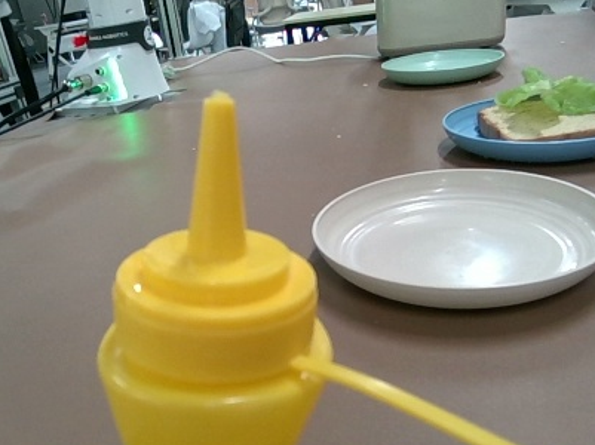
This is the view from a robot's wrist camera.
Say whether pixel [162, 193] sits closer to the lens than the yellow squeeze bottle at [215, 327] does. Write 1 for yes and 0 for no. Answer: 0
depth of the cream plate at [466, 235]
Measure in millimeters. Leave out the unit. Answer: 423
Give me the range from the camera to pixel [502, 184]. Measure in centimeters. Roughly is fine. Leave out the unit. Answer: 47
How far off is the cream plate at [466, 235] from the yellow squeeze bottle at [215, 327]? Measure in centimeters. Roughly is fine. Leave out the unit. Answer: 36
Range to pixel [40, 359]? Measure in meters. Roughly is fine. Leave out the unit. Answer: 0.34
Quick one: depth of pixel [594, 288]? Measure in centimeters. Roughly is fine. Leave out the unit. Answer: 35
